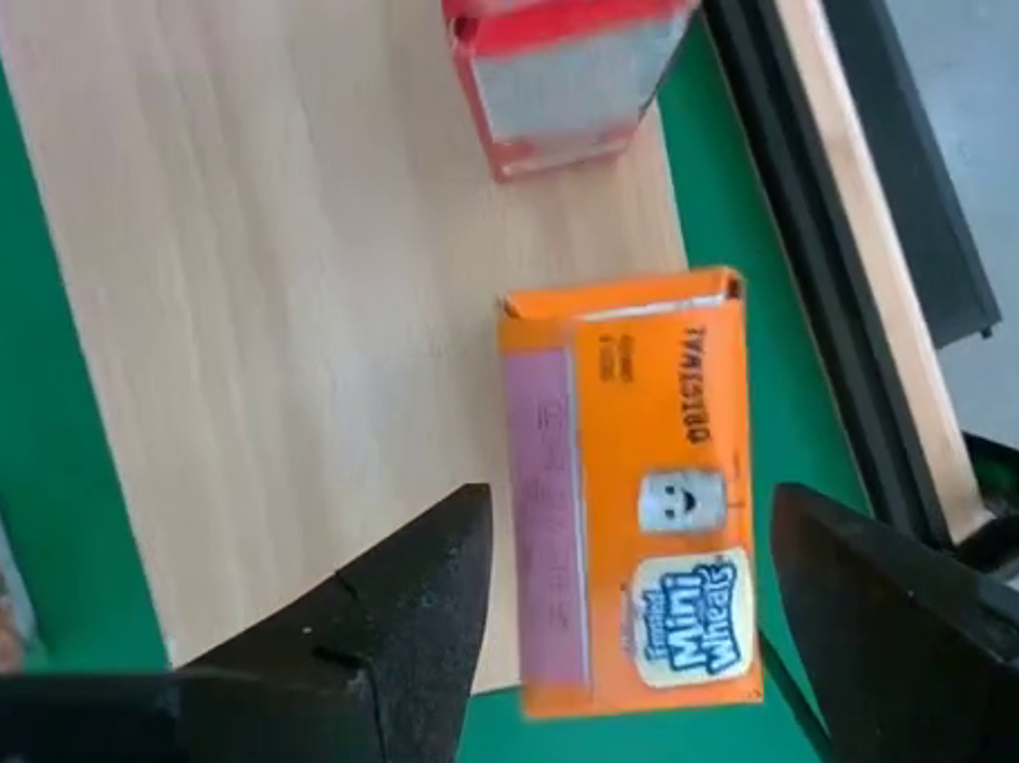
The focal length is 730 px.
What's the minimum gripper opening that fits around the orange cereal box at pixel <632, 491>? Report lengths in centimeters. 3.7 centimeters.
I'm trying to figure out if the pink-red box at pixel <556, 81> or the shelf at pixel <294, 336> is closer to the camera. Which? The pink-red box.
